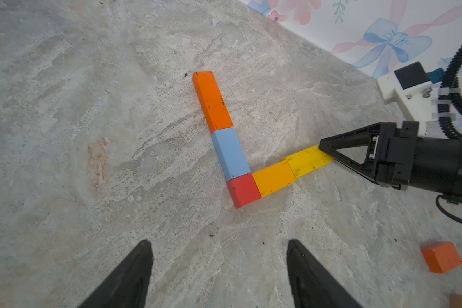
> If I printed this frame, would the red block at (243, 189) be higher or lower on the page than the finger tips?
In the frame, the red block at (243, 189) appears higher than the finger tips.
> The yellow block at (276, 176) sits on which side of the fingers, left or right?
Looks like right.
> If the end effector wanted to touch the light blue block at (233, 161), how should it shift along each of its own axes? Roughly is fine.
Move 2 centimetres to the right, 4 centimetres down and 14 centimetres forward.
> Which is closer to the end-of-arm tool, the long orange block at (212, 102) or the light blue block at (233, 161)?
The light blue block is nearest.
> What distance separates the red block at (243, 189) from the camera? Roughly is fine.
About 23 centimetres.
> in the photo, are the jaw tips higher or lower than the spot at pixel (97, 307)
The jaw tips are higher in the photo.
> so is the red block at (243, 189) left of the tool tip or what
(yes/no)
No.
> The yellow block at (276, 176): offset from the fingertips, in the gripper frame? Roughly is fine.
The fingertips will meet the yellow block at (276, 176) after a gripper-frame move of 7 centimetres to the right, 7 centimetres down and 14 centimetres forward.
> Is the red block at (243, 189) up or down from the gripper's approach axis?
In the gripper's frame, pointing straight at the red block at (243, 189) requires the gripper to move down.
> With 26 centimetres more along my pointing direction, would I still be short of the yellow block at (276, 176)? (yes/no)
No.
